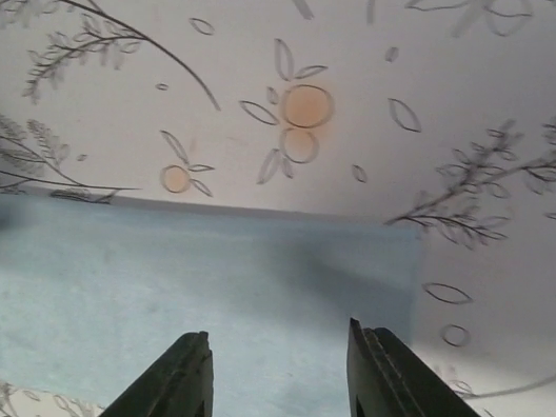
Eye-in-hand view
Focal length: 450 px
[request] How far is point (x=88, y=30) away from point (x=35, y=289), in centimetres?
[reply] 8.5 centimetres
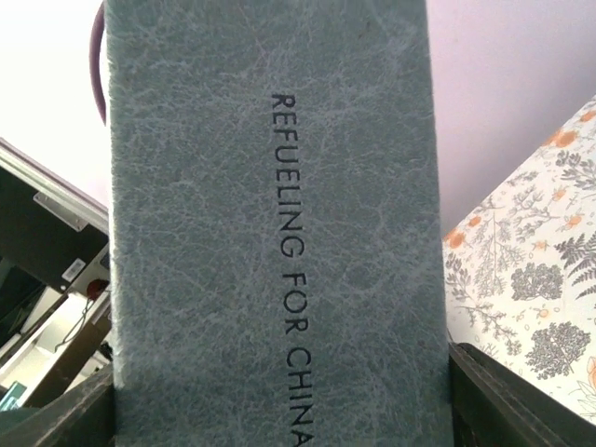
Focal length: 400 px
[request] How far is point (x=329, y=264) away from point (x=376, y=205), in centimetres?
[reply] 1.6 centimetres
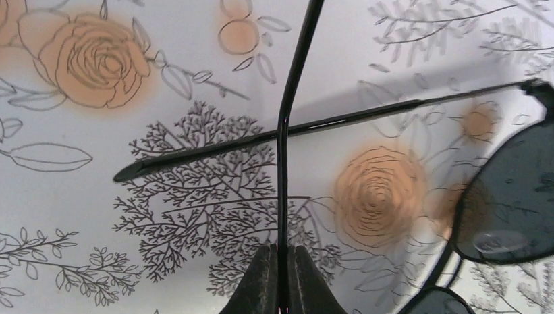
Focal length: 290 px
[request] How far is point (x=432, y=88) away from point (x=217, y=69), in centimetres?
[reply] 8.3 centimetres
